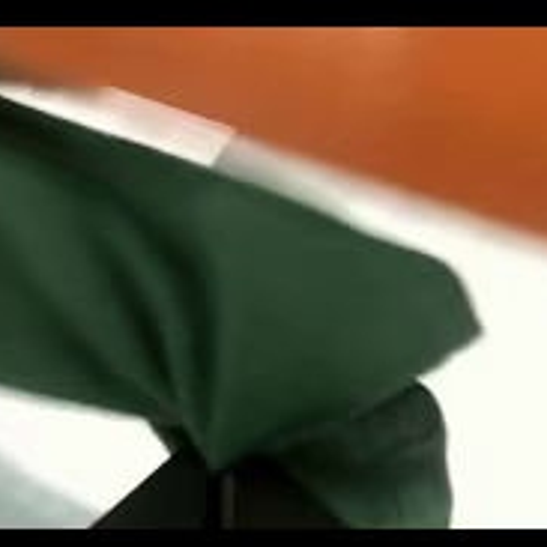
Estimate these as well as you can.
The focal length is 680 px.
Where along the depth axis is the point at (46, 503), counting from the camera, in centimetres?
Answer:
59.9 centimetres
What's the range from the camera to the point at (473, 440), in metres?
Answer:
0.591 metres
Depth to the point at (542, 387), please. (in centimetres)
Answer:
60.1 centimetres
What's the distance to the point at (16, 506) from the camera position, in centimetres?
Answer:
60.0 centimetres
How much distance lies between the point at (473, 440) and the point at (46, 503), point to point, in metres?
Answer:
0.382 metres
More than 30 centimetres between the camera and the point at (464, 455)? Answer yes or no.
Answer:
Yes
